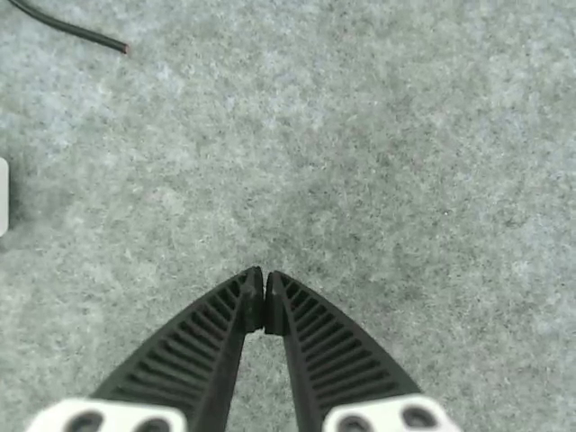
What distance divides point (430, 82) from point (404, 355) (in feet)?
0.38

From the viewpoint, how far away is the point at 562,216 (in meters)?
0.18

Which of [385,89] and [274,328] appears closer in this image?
[274,328]

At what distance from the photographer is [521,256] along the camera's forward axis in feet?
0.57

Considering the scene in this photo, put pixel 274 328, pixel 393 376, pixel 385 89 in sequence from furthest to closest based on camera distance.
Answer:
1. pixel 385 89
2. pixel 274 328
3. pixel 393 376

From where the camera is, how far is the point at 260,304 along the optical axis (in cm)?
12.4

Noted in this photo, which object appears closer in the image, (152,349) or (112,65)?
(152,349)

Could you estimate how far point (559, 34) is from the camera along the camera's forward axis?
0.19 metres

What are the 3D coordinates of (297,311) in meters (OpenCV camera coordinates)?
(0.000, 0.026, 0.112)

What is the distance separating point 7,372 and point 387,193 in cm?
15.8

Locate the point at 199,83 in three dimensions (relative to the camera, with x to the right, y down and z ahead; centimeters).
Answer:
(-3.9, -5.4, 16.4)

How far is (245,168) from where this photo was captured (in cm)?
16.3

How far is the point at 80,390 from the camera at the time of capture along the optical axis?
0.15 metres

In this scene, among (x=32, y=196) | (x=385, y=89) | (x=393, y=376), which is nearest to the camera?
(x=393, y=376)

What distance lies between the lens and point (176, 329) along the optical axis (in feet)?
0.32

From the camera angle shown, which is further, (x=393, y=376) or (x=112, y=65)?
(x=112, y=65)

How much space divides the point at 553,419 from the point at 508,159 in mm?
111

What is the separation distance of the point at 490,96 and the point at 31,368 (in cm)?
21.3

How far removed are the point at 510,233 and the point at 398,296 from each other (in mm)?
57

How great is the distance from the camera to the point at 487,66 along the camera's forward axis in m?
0.18

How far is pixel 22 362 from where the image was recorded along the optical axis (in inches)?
5.77

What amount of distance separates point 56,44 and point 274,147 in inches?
3.69

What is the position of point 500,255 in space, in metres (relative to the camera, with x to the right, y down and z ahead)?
(0.087, 0.016, 0.173)
